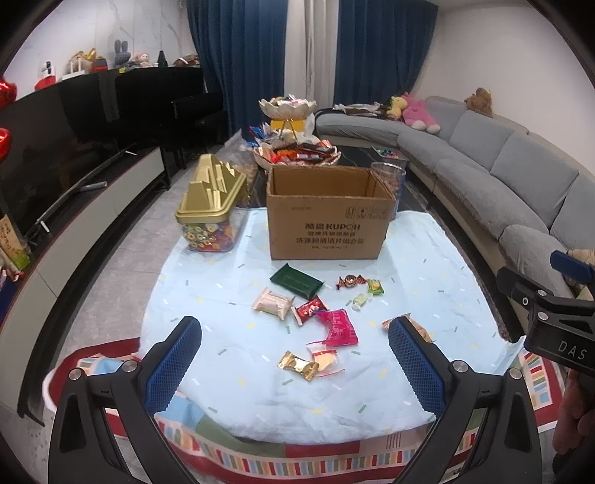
Q1. Say the depth of the point at 251,57.
A1. 72.7 in

Q2. Compute the depth of the point at 387,425 in camera coordinates.
A2. 9.1 in

Q3. Tell me: the point at 298,328 or the point at 222,282, which is nearer the camera?
A3. The point at 298,328

Q4. What is the depth value of the point at 342,309?
A4. 14.9 in

Q5. Tell me the distance between the camera and the point at 406,111.
A5. 78.7 in

